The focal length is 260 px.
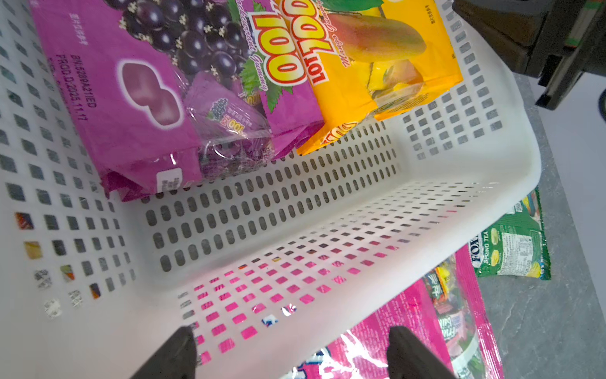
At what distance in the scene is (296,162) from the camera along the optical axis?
241mm

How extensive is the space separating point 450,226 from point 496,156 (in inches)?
4.64

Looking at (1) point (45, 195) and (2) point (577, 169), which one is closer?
(1) point (45, 195)

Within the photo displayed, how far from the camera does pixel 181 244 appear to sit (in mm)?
183

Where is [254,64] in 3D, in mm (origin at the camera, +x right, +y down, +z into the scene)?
(-32, -76, 170)

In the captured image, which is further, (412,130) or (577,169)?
(577,169)

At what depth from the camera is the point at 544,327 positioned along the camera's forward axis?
372 mm

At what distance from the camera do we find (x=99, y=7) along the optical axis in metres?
0.132

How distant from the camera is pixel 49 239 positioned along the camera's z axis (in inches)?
3.92

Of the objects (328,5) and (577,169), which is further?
(577,169)

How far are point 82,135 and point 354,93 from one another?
0.166 metres

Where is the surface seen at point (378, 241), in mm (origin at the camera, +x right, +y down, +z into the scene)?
(48, 31, 171)

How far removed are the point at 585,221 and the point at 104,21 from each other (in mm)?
684

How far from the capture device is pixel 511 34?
18.1 centimetres

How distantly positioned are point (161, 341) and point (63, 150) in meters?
0.105

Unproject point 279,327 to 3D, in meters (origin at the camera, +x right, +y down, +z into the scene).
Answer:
(-0.010, 0.055, 0.109)

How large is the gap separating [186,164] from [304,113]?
84 millimetres

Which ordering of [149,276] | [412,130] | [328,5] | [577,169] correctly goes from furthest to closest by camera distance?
[577,169] > [412,130] > [328,5] > [149,276]

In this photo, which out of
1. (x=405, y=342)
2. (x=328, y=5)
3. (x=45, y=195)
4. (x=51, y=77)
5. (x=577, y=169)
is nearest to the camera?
(x=405, y=342)

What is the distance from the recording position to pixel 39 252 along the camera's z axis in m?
0.093

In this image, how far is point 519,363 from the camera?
0.334 meters

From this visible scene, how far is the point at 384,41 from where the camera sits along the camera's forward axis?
211 millimetres

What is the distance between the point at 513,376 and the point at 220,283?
0.372m
